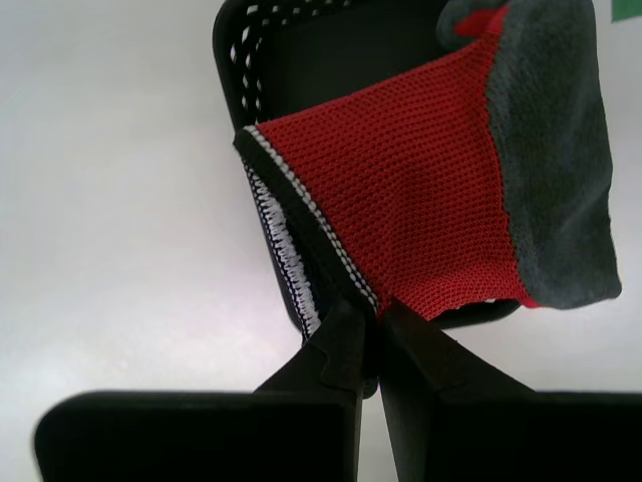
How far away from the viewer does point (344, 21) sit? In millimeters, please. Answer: 230mm
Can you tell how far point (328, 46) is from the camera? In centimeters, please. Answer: 23.4cm
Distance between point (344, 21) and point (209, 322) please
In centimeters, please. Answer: 21.8cm
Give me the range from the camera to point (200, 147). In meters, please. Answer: 0.262m
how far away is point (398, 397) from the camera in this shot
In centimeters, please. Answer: 7.6cm
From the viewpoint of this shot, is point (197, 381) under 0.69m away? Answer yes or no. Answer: Yes
